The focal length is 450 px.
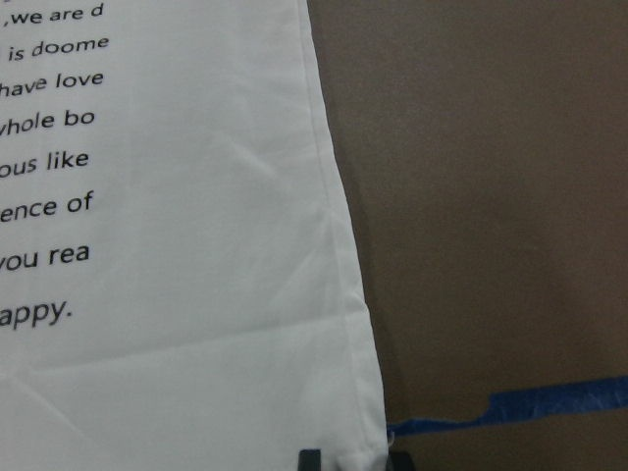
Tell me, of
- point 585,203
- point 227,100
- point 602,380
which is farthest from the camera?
point 227,100

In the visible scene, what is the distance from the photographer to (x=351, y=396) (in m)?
0.159

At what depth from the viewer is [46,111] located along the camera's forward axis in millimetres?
211

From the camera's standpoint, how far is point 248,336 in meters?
0.169

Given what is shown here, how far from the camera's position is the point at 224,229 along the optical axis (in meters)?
0.185

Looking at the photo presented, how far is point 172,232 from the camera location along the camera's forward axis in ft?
0.611

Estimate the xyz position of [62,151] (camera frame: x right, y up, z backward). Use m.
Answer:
(-0.114, 0.037, -0.203)

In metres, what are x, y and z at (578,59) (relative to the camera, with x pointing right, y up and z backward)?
(0.123, 0.082, -0.211)

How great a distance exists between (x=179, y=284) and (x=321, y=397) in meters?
0.070

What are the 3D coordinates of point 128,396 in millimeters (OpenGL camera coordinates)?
(-67, -58, -163)

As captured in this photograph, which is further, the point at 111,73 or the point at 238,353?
the point at 111,73

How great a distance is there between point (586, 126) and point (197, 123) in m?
0.171

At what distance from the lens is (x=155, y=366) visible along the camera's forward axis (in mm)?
166

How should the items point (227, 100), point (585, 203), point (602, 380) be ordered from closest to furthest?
point (602, 380) → point (585, 203) → point (227, 100)

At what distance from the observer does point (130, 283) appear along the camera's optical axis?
0.587 ft

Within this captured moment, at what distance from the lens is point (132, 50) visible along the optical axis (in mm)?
222

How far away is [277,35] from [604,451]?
0.217 m

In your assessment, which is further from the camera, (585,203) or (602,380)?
(585,203)

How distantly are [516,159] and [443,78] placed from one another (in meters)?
0.052

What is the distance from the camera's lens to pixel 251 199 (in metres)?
0.189

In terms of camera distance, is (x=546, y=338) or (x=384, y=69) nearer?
(x=546, y=338)

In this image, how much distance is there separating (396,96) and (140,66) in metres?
0.123

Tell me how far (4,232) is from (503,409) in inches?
8.18
